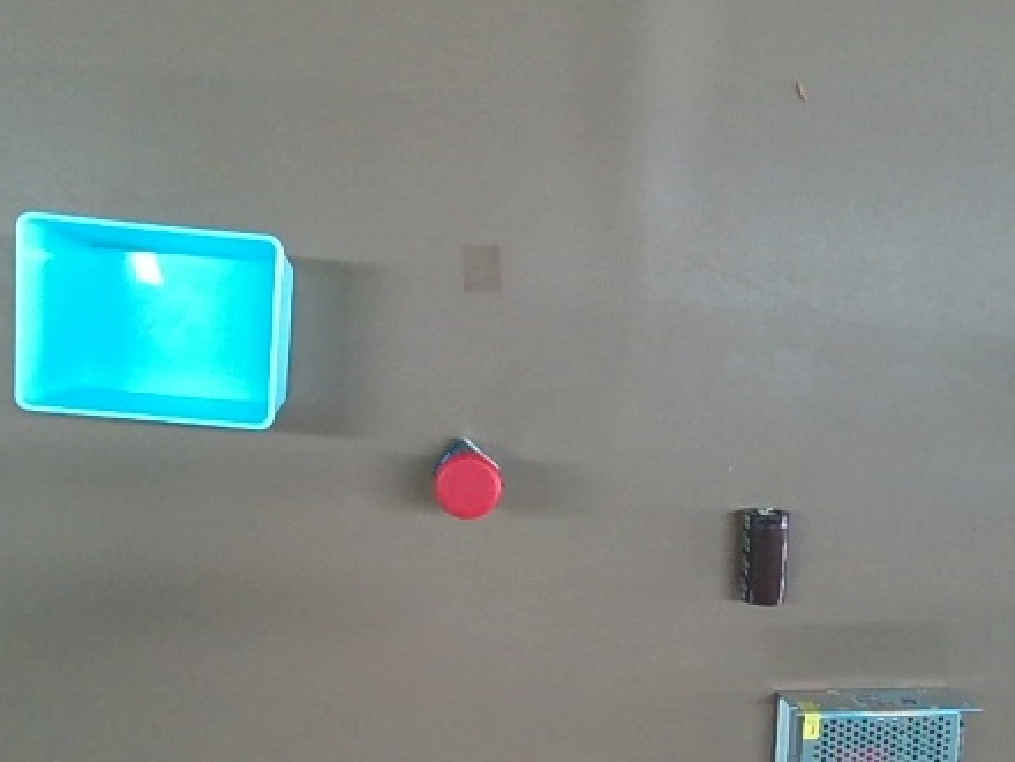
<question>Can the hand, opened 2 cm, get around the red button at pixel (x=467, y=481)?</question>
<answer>Nope</answer>
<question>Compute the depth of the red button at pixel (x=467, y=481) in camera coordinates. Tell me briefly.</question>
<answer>From the lens, the red button at pixel (x=467, y=481) is about 0.516 m away.</answer>
